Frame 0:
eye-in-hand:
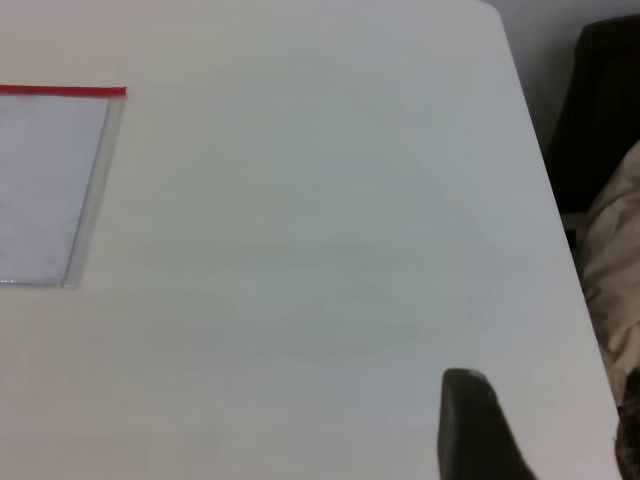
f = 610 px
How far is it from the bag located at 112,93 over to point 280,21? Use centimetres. roughly 21.6 cm
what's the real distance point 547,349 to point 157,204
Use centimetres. roughly 37.1 cm
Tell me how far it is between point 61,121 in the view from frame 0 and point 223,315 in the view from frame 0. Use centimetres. roughly 27.7 cm
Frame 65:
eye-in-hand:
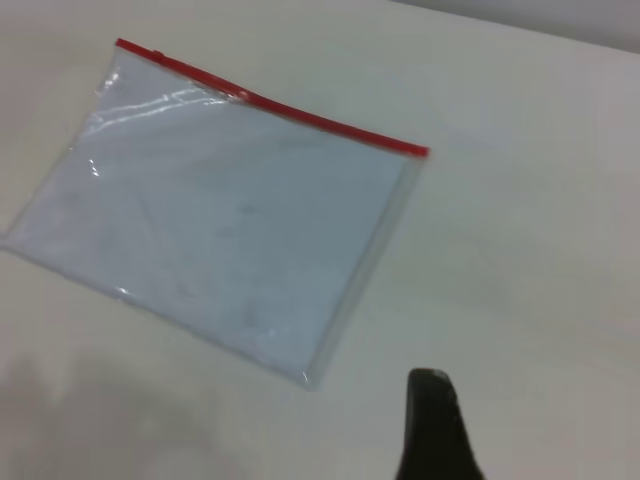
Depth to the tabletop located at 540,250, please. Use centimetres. roughly 49.2 cm
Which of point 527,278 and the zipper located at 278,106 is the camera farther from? the zipper located at 278,106
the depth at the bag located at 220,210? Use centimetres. roughly 54.2 cm
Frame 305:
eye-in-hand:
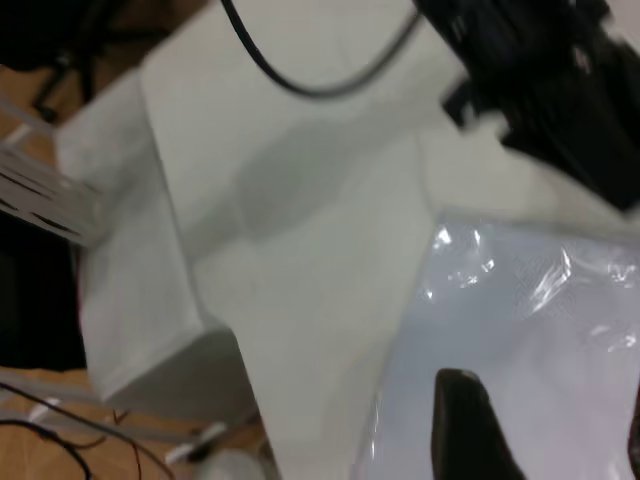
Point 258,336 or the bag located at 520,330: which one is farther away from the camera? point 258,336
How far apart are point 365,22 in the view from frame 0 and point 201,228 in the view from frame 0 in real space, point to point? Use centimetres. roughly 34.5 cm
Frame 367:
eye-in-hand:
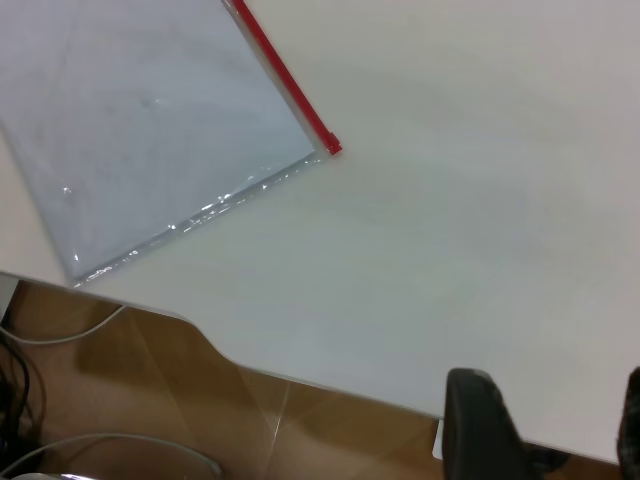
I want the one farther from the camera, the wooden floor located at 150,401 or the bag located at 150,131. the wooden floor
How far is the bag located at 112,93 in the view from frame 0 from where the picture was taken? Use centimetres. roughly 64.9 cm
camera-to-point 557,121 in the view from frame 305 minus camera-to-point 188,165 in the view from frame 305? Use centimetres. roughly -38.5 cm
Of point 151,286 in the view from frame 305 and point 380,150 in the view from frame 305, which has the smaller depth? point 380,150 in the view from frame 305
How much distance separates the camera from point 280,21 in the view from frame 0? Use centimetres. roughly 72.5 cm
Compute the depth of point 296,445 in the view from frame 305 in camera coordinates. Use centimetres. roughly 50.7 cm
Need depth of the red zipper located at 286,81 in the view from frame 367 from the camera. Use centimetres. roughly 52.8 cm
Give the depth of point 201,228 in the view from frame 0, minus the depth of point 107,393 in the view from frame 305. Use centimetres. -37.7 cm
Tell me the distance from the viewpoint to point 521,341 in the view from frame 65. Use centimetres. roughly 46.0 cm
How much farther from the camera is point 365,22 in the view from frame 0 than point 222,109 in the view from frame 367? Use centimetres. 21.1 cm
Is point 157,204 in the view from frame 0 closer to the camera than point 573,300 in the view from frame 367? no
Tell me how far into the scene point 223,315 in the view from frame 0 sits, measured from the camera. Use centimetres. roughly 51.9 cm
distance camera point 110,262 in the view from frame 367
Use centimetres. roughly 48.7 cm
